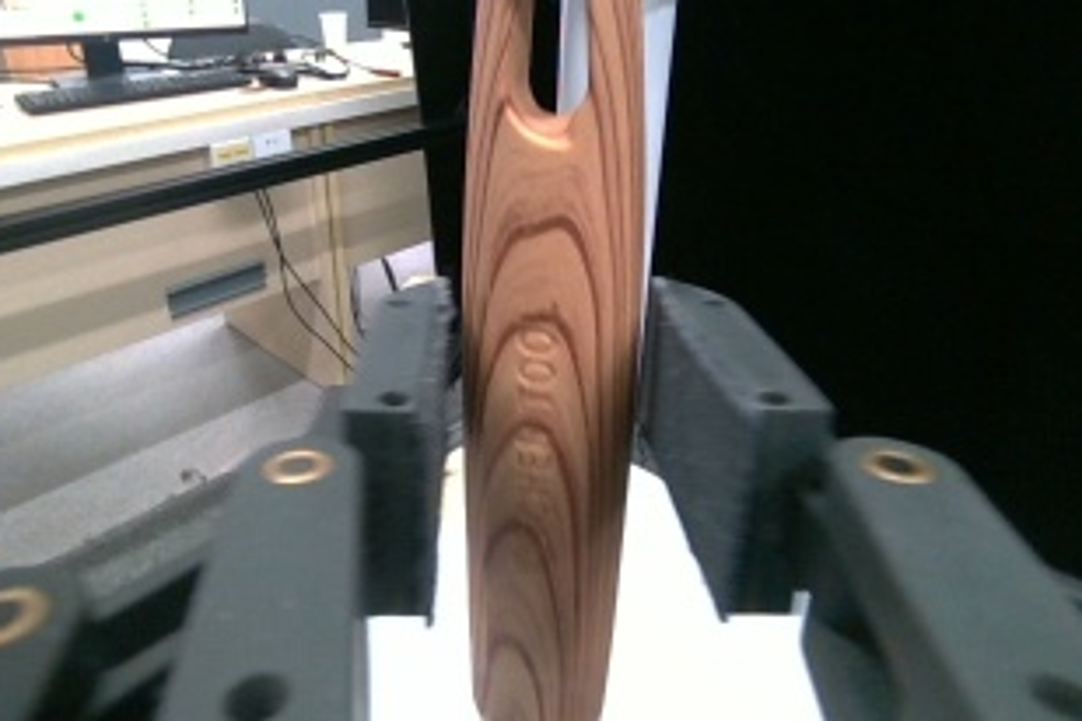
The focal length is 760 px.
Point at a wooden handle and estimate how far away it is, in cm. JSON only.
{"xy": [551, 316], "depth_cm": 9.4}
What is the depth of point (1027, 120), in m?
0.925
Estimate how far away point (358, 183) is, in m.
1.666
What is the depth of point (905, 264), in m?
1.071
